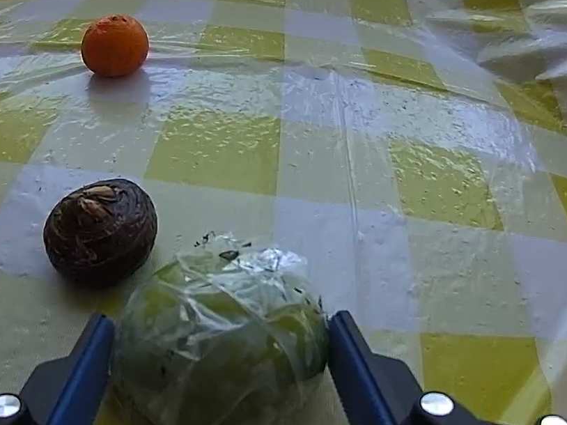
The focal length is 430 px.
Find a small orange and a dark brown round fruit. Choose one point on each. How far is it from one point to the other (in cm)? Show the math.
Small orange: pixel (114, 44), depth ≈ 21.5 cm
Dark brown round fruit: pixel (99, 231), depth ≈ 13.3 cm
Gap in the image plane ≈ 10.0 cm
Depth gap = 21.5 - 13.3 = 8.2 cm
Straight-line distance = √(gap in the image plane² + depth gap²) = √(10.0² + 8.2²) = 12.9 cm
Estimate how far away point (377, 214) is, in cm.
17.3
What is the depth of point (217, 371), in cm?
9.3
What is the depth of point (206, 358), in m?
0.094
